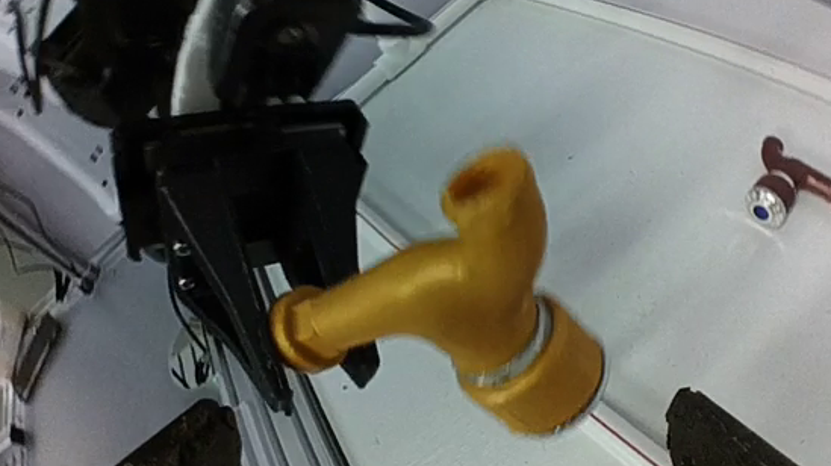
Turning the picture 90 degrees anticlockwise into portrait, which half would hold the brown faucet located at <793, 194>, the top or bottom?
top

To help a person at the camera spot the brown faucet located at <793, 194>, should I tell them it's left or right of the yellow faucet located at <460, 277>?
right

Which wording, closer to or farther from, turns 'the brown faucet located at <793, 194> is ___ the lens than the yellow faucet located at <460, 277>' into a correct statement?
farther from

